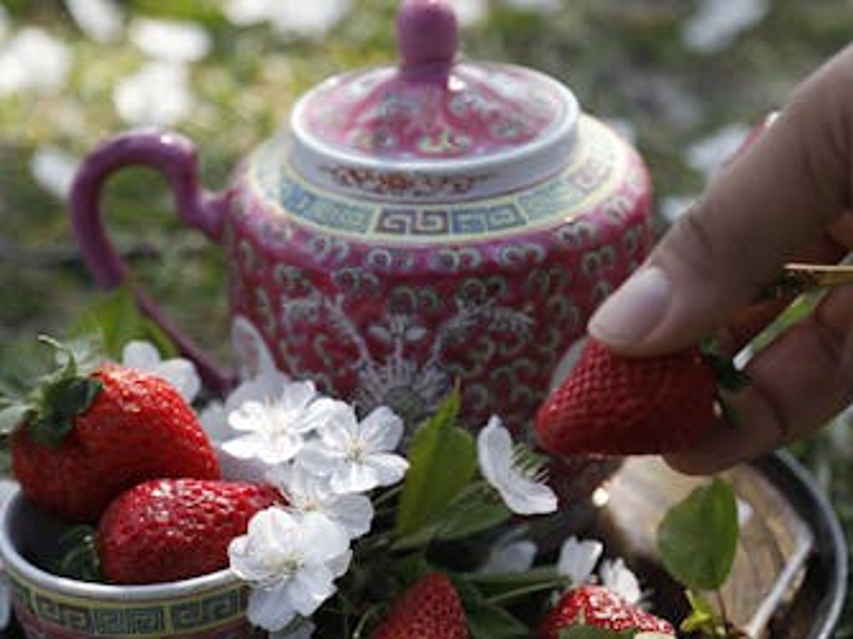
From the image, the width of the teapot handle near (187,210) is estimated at 5.0 centimetres.
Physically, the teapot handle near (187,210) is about 8.9 centimetres in length.
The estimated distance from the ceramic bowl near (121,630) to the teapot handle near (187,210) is 18.7 centimetres.
